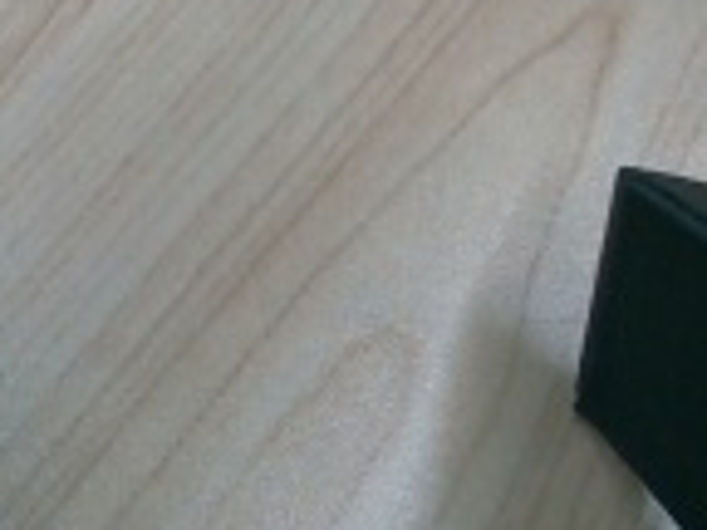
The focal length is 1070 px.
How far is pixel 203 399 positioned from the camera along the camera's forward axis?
4.01 inches

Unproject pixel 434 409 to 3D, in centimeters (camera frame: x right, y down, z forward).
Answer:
(0.7, 1.4, 10.7)

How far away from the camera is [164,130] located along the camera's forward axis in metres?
0.113

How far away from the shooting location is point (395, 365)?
108 mm

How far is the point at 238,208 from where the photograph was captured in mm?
111

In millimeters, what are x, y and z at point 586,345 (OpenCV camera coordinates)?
(21, 8, 110)

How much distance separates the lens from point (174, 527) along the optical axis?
96 millimetres

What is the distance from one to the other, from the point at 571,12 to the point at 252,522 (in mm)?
70

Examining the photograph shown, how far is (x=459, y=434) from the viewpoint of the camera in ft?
0.348

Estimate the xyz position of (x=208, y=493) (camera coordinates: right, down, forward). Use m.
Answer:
(-0.013, 0.021, 0.098)

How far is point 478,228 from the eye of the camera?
0.381 feet

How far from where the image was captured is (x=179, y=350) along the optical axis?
103 mm

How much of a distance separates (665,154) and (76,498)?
73 millimetres

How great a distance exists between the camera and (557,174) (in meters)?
0.121

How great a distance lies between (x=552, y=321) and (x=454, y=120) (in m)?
0.024

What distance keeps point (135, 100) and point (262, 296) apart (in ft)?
0.086

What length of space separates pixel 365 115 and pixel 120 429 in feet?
0.144
